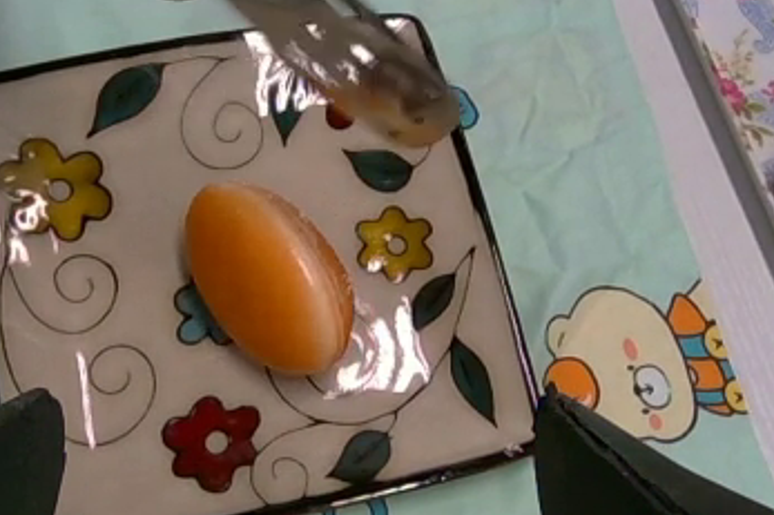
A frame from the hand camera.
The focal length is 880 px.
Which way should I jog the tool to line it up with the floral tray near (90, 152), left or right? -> left
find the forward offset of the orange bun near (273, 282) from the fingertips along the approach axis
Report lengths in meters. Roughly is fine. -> 0.13
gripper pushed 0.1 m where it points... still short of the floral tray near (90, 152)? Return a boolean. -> True
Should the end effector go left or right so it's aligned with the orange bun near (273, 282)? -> left
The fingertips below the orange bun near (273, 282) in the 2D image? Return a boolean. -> True
